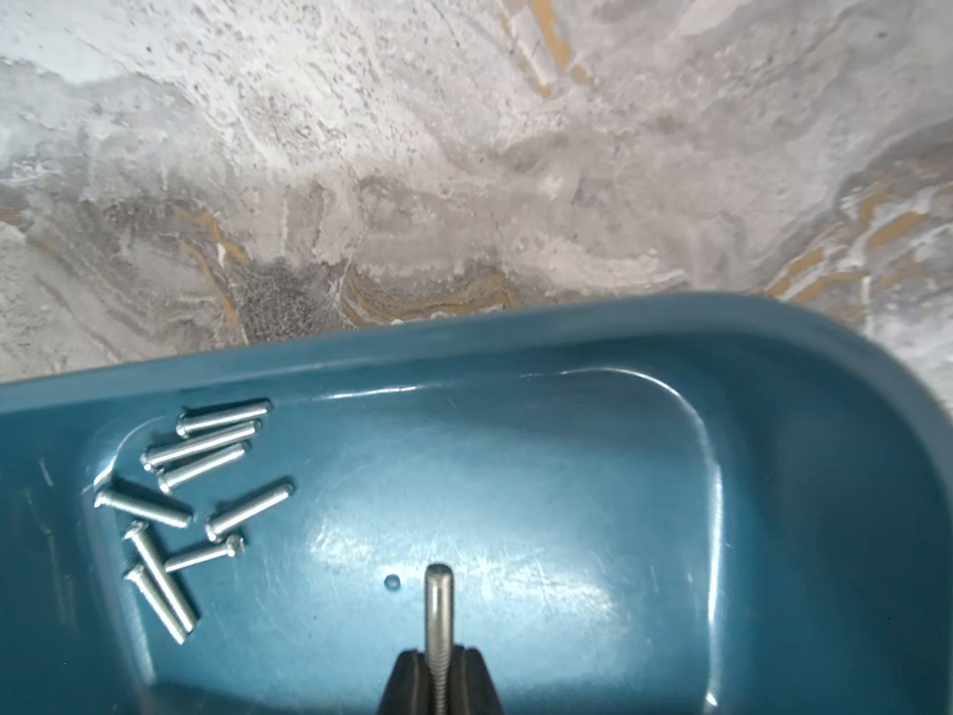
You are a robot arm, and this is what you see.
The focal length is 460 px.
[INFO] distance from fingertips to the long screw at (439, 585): 0.7 inches
